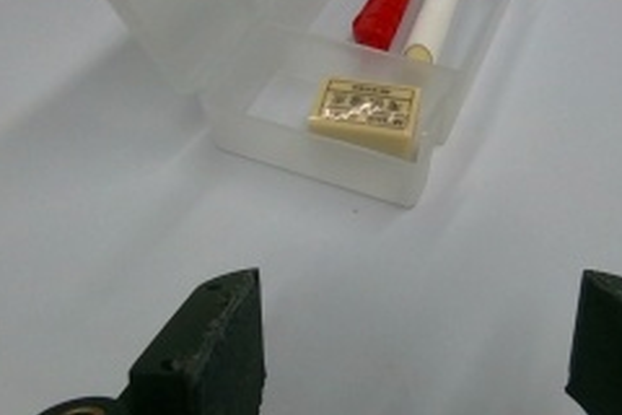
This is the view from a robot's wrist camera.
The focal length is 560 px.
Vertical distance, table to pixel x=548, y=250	0 centimeters
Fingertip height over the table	3 centimeters
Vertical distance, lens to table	13 centimeters
